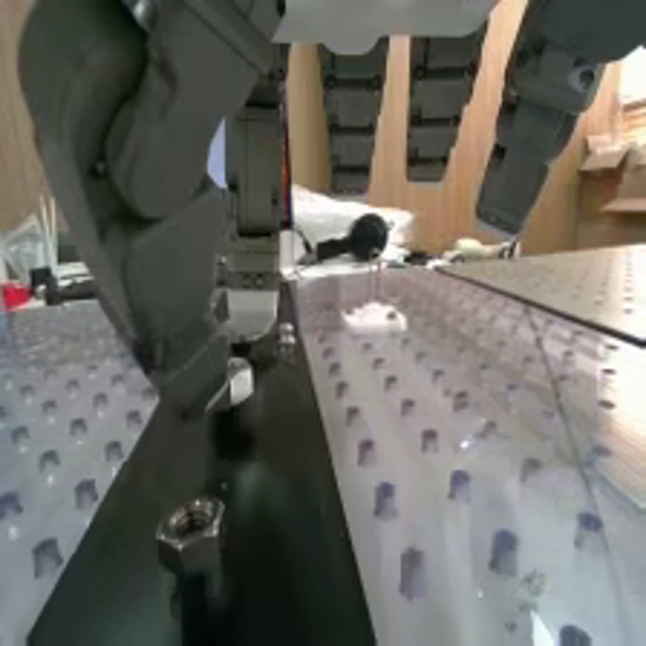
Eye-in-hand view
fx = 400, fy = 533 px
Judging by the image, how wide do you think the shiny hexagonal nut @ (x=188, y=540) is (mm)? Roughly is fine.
12 mm

